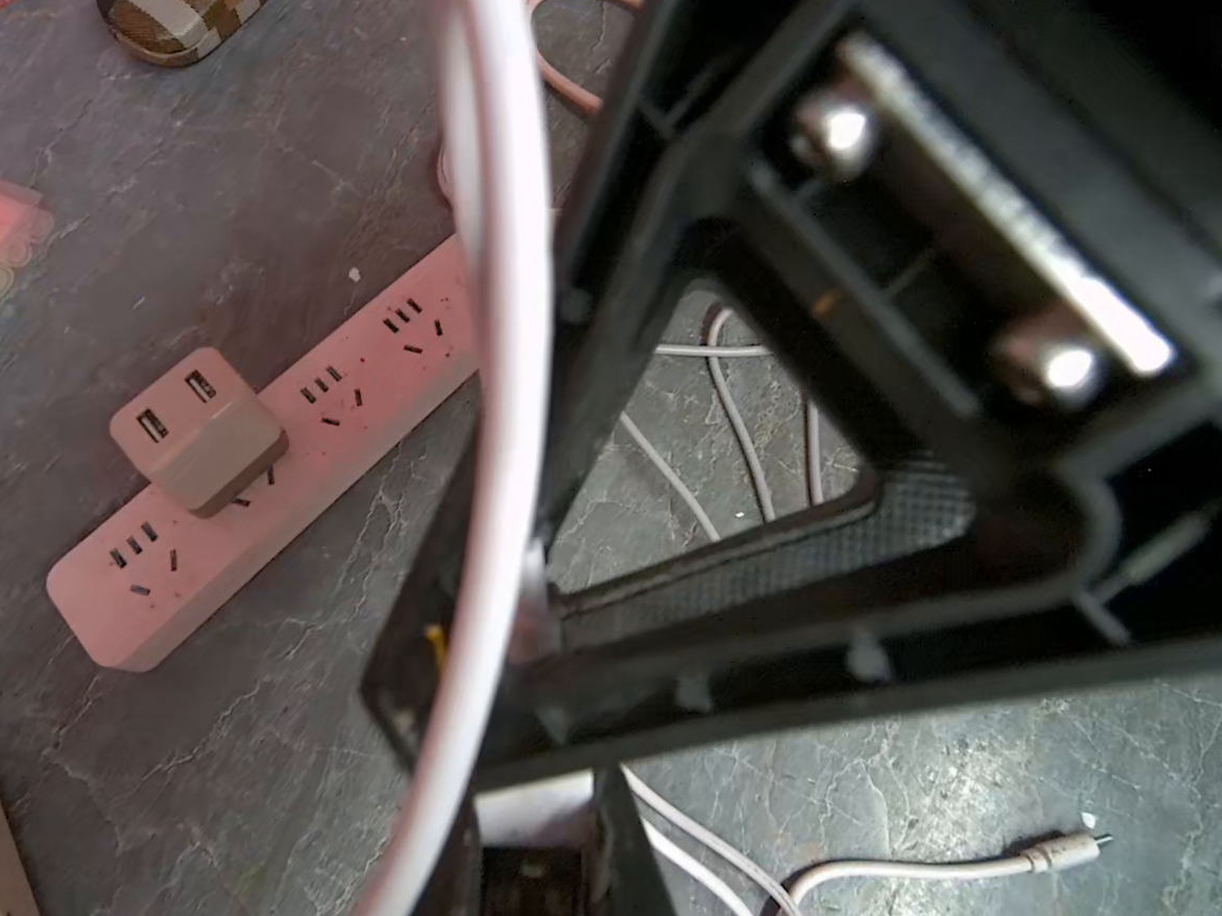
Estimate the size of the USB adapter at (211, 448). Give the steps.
Actual span ≈ 4.5 cm
Opposite edges: (154, 382), (245, 487)
Apparent span = √((245 - 154)² + (487 - 382)²) = 139 px
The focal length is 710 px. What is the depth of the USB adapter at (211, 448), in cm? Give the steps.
Distance = focal length × actual span / apparent span = 710 × 4.5 / 139 = 23.0 cm
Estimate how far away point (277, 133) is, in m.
0.371
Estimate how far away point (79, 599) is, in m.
0.247
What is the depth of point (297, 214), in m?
0.350
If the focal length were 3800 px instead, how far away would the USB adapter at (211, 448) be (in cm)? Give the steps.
Distance = focal length × actual span / apparent span = 3800 × 4.5 / 139 = 123.0 cm
